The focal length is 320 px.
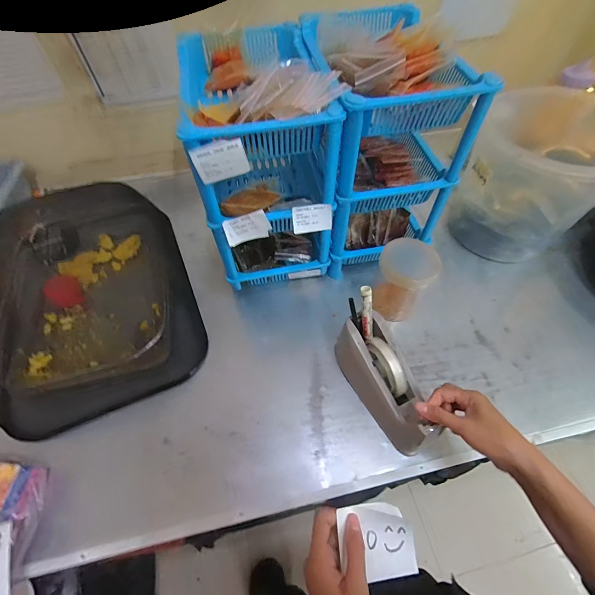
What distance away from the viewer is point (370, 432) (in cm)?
49.0

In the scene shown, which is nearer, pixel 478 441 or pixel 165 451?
pixel 478 441

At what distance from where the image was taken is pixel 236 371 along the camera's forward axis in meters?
0.553

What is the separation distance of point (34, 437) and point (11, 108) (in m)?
0.716

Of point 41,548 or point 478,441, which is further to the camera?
point 41,548

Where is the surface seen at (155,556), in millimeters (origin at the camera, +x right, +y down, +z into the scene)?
(-465, 853, 1054)

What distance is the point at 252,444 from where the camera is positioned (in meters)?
0.490

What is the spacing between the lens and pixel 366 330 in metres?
0.485

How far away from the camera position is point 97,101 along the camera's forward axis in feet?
2.467

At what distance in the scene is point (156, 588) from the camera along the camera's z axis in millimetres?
1017

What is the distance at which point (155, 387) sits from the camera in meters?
0.528

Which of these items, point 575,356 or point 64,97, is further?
point 64,97

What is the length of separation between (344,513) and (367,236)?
0.467 metres

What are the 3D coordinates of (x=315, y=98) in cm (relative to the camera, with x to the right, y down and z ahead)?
(2.3, -24.6, 39.5)

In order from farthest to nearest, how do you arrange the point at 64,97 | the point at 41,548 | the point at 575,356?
the point at 64,97
the point at 575,356
the point at 41,548

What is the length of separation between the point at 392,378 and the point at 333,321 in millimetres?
177

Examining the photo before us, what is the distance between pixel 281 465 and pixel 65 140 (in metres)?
0.914

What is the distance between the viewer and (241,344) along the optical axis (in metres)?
0.580

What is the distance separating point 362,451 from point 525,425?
0.846 feet

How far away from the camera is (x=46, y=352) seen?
1.815ft

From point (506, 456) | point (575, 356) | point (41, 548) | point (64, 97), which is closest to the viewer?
point (506, 456)

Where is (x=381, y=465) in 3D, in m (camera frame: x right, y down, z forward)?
(0.123, 0.246, 0.467)

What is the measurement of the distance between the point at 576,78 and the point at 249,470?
951 mm
